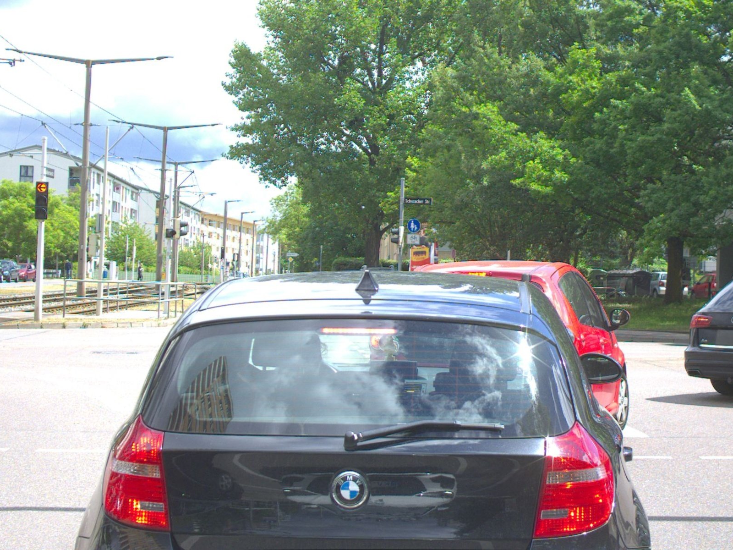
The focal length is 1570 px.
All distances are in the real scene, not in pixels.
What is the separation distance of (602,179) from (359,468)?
39941 mm

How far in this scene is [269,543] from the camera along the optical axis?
4.06 m

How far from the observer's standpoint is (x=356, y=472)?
4.09m

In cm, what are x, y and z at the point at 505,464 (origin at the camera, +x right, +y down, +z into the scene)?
(37, 50, 415)

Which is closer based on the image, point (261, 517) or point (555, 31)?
point (261, 517)

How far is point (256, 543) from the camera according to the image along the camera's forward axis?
13.2 feet

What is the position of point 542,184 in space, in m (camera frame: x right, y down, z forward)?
(4.90, -2.50, 43.67)

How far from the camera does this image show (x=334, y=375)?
6160mm

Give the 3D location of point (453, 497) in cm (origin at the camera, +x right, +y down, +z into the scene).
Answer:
(23, 58, 411)

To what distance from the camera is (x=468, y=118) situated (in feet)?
176

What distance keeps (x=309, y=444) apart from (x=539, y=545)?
0.65 meters

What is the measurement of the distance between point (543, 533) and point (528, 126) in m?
41.4

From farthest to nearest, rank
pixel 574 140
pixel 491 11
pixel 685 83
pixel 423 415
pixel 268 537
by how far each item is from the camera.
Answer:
pixel 491 11 → pixel 574 140 → pixel 685 83 → pixel 423 415 → pixel 268 537

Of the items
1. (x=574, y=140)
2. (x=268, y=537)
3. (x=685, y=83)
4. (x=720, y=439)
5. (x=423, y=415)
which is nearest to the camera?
(x=268, y=537)

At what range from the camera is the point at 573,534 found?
167 inches

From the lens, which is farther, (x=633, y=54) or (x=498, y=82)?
(x=498, y=82)

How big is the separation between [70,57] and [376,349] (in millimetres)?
60541

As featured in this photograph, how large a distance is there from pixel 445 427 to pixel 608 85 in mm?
42225

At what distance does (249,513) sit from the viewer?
13.7 feet

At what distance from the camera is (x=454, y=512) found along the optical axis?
4.12 meters

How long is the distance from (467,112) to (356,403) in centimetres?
5081

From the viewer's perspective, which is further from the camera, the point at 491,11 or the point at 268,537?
the point at 491,11

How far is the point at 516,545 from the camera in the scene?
4.04 metres
